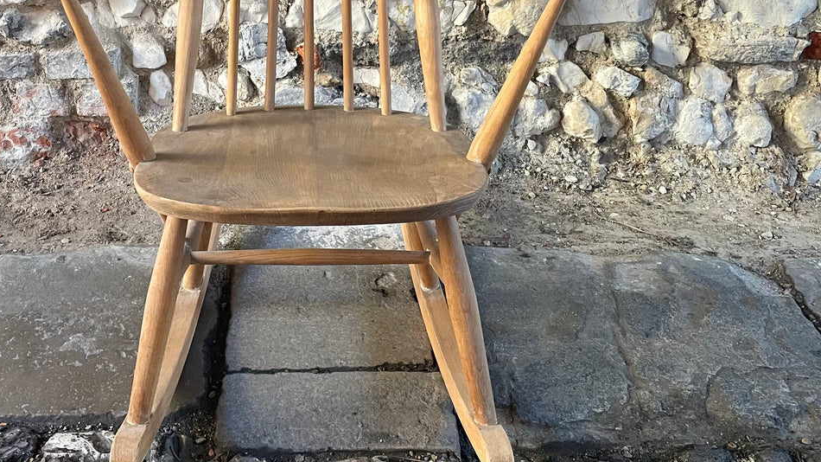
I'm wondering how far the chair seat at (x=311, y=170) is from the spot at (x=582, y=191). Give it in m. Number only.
0.76
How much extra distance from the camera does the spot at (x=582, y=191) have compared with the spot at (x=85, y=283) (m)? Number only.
0.27
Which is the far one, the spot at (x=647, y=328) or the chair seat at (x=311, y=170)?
spot at (x=647, y=328)
